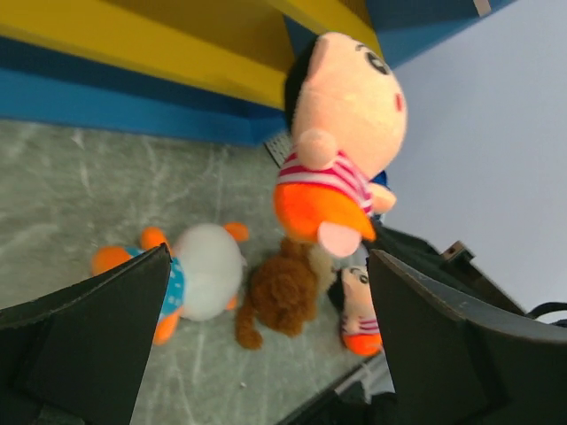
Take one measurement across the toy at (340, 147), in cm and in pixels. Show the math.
Physical span ≈ 14.9 cm
Opposite edges: (330, 253), (352, 39)
Apparent span = √((352 - 330)² + (253 - 39)²) = 215 px
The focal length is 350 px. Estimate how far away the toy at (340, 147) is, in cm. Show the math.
Distance from the camera = focal length × physical span / apparent span = 350 × 14.9 / 215 = 24.3 cm
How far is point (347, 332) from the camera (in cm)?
65.8
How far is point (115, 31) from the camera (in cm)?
31.4
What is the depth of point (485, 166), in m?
0.710
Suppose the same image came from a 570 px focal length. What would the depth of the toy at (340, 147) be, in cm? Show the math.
Distance from the camera = focal length × physical span / apparent span = 570 × 14.9 / 215 = 39.5 cm
